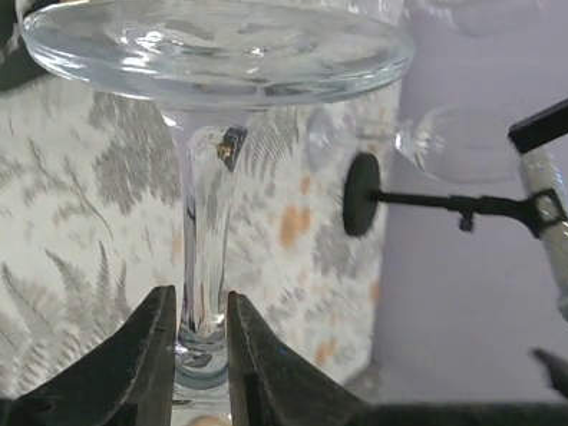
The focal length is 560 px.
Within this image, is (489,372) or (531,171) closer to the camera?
(531,171)

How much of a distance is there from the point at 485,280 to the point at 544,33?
15.00 inches

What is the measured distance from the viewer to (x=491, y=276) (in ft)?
3.06

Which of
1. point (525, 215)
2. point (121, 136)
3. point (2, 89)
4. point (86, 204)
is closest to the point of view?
point (2, 89)

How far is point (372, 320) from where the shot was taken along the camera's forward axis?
3.041 feet

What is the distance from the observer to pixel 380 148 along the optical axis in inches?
33.75

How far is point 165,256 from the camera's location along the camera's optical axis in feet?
1.31

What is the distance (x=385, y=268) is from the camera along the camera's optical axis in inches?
39.06

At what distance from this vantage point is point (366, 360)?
93.0 cm

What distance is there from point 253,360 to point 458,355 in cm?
93.0

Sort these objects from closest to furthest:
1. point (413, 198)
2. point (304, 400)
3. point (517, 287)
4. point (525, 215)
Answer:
point (304, 400) → point (525, 215) → point (413, 198) → point (517, 287)

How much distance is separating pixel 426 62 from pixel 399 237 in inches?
11.40

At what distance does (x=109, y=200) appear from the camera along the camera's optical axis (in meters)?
0.34

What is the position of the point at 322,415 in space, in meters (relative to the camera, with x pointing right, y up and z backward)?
(0.005, -0.025, -0.071)

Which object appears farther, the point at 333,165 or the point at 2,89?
the point at 333,165

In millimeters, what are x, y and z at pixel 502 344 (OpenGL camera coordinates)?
(341, -208, -927)

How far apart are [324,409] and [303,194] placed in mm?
543

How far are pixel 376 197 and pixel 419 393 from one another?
15.82 inches

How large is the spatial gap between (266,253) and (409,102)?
0.53 meters

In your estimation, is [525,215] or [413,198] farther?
[413,198]

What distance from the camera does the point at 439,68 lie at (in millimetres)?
957

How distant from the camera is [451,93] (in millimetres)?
951

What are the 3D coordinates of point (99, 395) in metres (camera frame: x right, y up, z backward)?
(-0.026, -0.025, -0.075)
